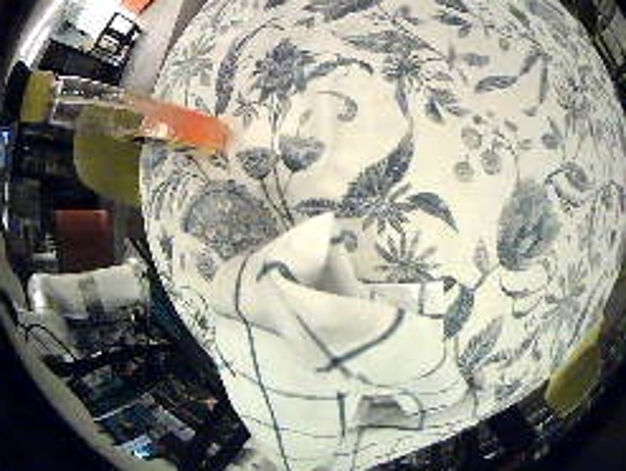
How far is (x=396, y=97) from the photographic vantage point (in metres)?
0.121

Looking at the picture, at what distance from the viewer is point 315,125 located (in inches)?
5.67

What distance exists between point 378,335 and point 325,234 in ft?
0.177

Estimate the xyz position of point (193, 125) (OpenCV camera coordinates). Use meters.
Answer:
(-0.103, -0.086, 0.127)

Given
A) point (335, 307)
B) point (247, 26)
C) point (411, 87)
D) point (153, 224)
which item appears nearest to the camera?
point (335, 307)

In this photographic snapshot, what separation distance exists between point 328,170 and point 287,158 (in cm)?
3.9

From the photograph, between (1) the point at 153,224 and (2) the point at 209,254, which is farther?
(1) the point at 153,224

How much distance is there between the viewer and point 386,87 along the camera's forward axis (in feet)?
0.398

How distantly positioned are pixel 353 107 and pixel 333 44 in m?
0.077

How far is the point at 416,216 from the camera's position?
0.451 ft

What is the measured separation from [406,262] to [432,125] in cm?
11.4

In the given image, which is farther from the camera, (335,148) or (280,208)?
(280,208)

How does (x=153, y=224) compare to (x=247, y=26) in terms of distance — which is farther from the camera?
(x=153, y=224)

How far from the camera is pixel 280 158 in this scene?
0.518ft

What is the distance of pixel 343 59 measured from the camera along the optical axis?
124 millimetres

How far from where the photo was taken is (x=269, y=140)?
158mm

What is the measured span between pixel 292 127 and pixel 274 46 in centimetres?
10.6

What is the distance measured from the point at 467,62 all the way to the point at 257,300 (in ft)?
0.856

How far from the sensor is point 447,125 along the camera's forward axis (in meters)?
0.116

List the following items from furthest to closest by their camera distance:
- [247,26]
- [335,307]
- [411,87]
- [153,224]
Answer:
1. [153,224]
2. [247,26]
3. [411,87]
4. [335,307]

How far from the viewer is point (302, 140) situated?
0.149 m

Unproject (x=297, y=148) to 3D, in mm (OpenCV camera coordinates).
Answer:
(-14, -74, 152)

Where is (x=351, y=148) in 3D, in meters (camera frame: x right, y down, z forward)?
(0.031, -0.070, 0.140)
